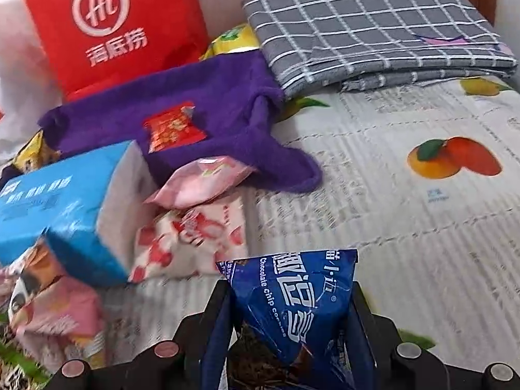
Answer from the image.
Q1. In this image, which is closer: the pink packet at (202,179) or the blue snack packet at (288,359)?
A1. the blue snack packet

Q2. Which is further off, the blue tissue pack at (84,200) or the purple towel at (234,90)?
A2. the purple towel

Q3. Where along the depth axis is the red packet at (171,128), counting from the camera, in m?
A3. about 0.27 meters

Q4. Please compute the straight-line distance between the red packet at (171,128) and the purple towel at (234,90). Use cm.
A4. about 11 centimeters

